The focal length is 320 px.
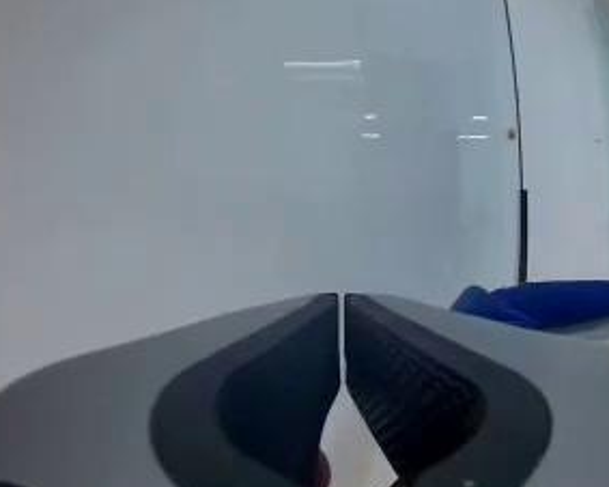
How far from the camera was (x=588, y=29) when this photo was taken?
117.9cm

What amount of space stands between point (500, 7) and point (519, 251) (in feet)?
2.106

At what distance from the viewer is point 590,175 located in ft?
4.055

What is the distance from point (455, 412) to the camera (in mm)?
69

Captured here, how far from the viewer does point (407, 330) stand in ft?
0.279

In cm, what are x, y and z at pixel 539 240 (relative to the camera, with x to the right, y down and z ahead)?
(95.4, 4.3, 116.5)

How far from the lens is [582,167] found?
3.992 feet

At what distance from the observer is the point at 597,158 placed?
1.246m

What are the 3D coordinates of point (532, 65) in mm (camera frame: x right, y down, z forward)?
(1049, -753, 1099)

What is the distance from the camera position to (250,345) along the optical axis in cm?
8.3

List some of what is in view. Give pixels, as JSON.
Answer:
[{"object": "white board", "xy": [52, 14]}]

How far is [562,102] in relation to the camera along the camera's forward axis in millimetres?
1159

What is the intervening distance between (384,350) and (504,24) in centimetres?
91.1

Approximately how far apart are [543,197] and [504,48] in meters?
0.827
